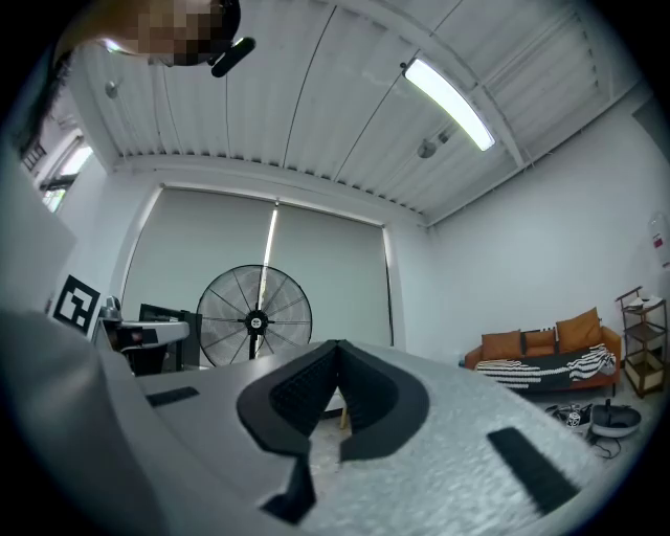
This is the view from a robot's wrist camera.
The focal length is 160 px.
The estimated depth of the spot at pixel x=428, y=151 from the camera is 4.0 feet.
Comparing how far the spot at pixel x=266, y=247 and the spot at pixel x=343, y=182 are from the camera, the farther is the spot at pixel x=343, y=182.
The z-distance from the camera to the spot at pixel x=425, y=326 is 6.8 feet.
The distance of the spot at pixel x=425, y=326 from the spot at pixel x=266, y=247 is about 8.0 feet.
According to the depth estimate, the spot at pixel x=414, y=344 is 6.2 feet from the camera.
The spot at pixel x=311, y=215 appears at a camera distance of 7.1 feet.
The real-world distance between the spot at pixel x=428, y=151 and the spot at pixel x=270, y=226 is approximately 6.4 feet.
